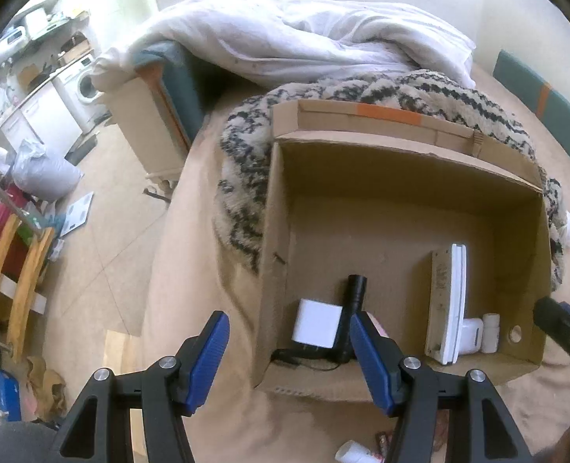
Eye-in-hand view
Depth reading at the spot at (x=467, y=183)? 178 millimeters
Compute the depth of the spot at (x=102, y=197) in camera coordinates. 1100 millimeters
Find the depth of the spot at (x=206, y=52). 345 millimeters
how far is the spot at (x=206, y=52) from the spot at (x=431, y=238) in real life 480 millimeters
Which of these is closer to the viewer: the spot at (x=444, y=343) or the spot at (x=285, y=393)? the spot at (x=285, y=393)
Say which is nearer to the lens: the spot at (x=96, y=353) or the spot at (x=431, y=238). the spot at (x=431, y=238)
